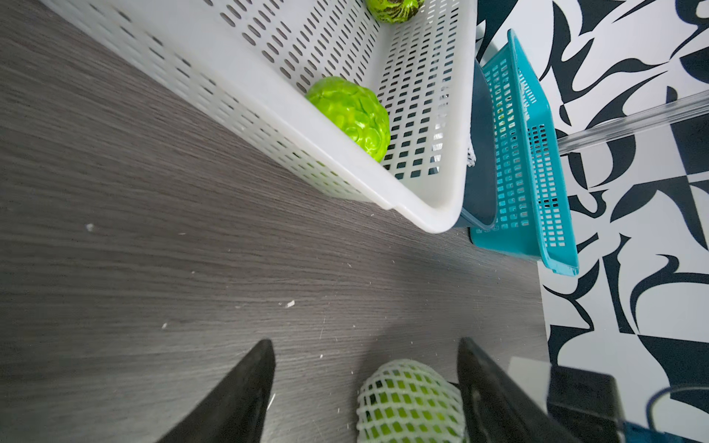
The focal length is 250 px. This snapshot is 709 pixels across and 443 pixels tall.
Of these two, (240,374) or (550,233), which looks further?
(550,233)

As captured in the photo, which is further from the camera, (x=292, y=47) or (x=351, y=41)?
(x=351, y=41)

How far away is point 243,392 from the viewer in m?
0.072

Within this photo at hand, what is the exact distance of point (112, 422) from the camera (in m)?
0.113

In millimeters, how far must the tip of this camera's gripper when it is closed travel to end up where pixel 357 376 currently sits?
139

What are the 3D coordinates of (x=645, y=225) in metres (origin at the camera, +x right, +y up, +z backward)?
(0.671, -0.027, -0.581)

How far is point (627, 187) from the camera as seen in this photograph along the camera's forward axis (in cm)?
62.0

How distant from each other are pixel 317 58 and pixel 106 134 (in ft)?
0.564

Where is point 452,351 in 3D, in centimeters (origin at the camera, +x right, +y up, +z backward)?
(11.7, -16.5, -31.6)

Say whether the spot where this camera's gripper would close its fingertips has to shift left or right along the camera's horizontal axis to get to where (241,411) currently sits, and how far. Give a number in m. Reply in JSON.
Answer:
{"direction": "left", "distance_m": 0.035}

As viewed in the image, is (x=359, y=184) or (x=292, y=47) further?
(x=292, y=47)

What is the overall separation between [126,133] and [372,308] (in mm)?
212

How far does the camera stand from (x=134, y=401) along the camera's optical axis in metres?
0.119

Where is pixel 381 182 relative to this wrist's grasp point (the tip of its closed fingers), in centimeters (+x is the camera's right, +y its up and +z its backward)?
(0.9, 6.3, -1.6)

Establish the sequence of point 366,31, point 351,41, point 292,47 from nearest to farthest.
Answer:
point 292,47 < point 351,41 < point 366,31

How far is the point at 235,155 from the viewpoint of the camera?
0.561 feet

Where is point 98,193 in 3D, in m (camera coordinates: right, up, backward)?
(-0.130, 0.009, -0.122)

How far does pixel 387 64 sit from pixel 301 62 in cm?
11.6

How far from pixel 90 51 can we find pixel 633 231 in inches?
36.57

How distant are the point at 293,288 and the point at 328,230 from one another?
5.4 centimetres

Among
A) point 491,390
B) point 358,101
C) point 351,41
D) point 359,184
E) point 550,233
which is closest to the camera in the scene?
point 491,390

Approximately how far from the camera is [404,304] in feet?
0.878

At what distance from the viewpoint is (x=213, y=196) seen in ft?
0.517

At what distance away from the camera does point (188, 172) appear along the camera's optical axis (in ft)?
0.492

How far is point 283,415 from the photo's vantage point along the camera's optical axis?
0.164m

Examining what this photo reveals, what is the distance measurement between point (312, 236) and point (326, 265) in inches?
1.01

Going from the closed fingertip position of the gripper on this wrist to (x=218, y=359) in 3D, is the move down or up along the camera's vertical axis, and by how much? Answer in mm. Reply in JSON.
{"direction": "down", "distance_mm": 29}
